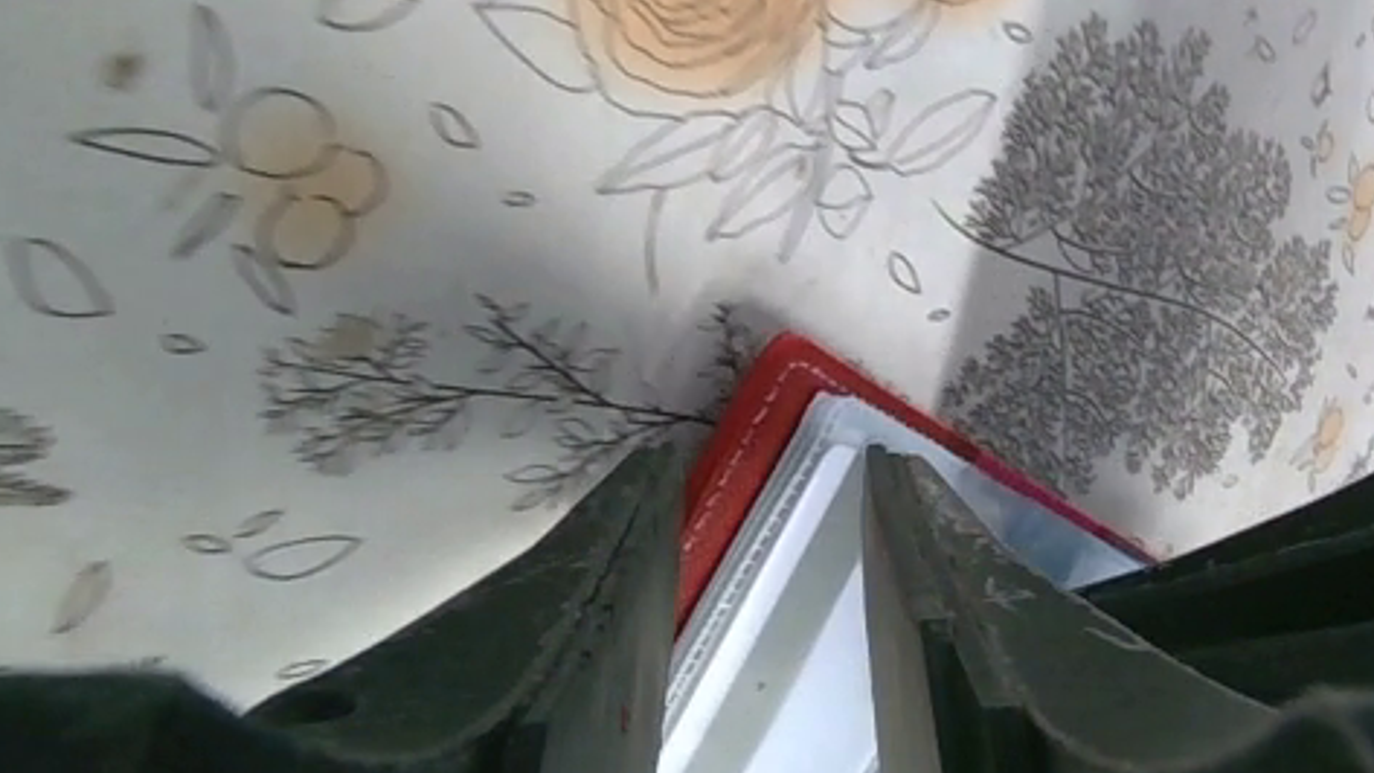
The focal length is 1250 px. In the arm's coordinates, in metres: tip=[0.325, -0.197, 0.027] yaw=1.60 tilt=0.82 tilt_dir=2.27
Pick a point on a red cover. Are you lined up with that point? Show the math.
Red cover: at (794, 370)
Going straight down, the gripper lands at: (706, 437)
Gap right in the image ≈ 0.014 m
Gap up in the image ≈ 0.006 m
Image right, in the arm's axes = (cos(yaw), sin(yaw)) = (cos(1.60), sin(1.60)) = (-0.029, 1.000)
Image up, in the arm's axes = (-sin(yaw), cos(yaw)) = (-1.000, -0.029)
Move = gap right × image right + gap up × image up = 0.014 × (-0.029, 1.000) + 0.006 × (-1.000, -0.029) = (-0.006, 0.014) m
New position = tip + move = (0.325, -0.197) + (-0.006, 0.014) = (0.319, -0.183) m
Distance to move = √((-0.006)² + 0.014²) = 0.015 m
Lined up (within 0.02 m)? 0.015 < 0.02, so yes
